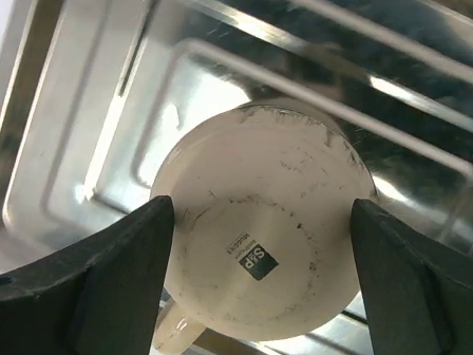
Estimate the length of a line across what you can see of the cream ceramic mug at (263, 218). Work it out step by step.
Real size ~ 8.6 cm
Endpoints: (262, 105), (265, 339)
Apparent size = sqrt((265 - 262)**2 + (339 - 105)**2) = 234 px
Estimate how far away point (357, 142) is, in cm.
22.4
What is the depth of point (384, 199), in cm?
22.8
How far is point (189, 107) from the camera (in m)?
0.228
